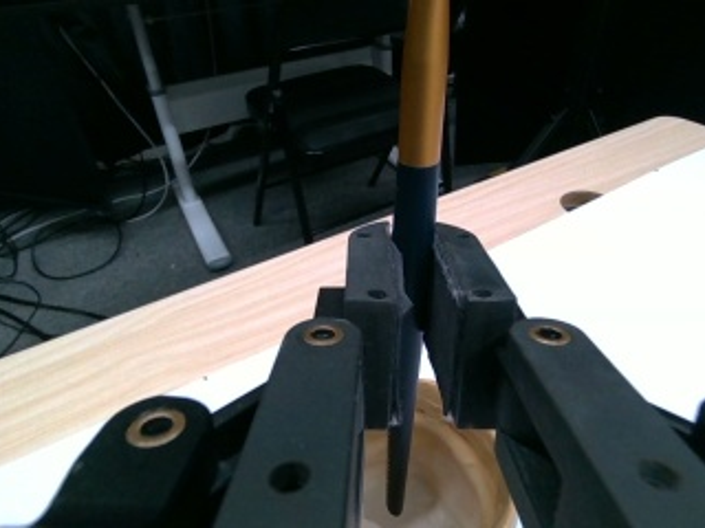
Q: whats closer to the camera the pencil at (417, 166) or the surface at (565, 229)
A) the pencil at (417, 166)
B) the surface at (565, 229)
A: A
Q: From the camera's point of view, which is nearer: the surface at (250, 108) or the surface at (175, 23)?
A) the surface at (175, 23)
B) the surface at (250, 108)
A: B
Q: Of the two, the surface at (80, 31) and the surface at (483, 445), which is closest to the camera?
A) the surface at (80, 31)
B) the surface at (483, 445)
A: B
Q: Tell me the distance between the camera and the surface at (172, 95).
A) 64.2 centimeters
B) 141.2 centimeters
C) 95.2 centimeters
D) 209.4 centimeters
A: B
